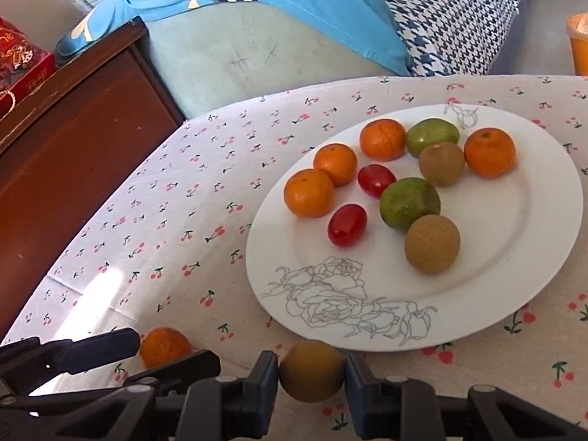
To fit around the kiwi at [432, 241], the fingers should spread 2.7 cm.
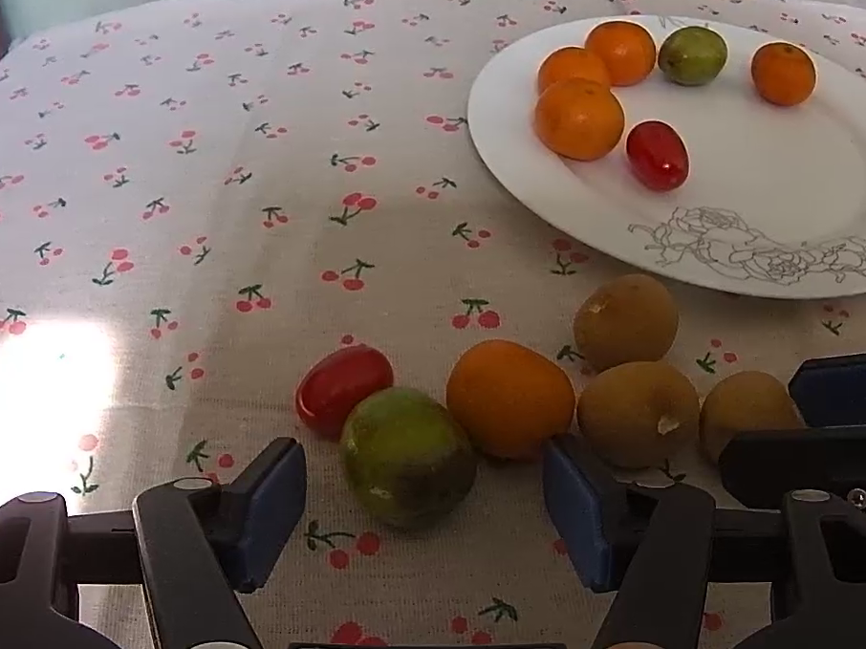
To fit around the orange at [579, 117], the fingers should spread 3.4 cm.
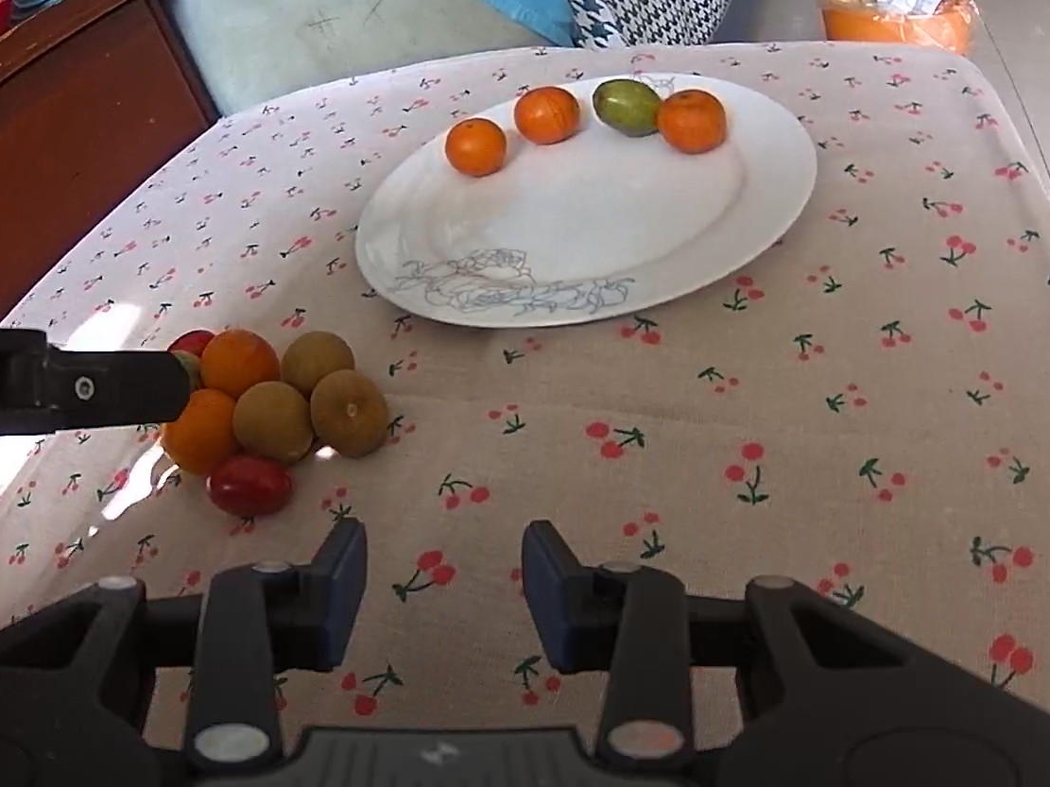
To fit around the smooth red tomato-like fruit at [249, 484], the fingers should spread 2.1 cm.
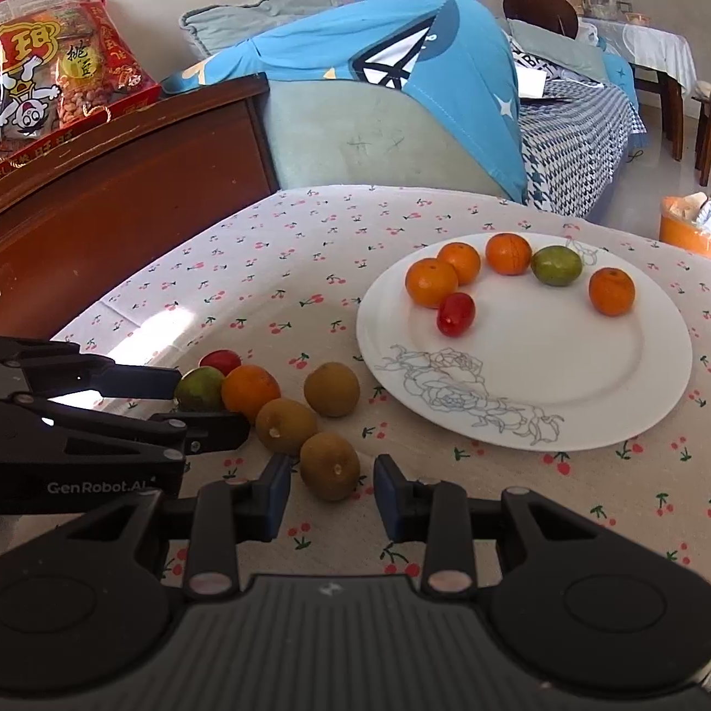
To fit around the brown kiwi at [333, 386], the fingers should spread 2.8 cm.
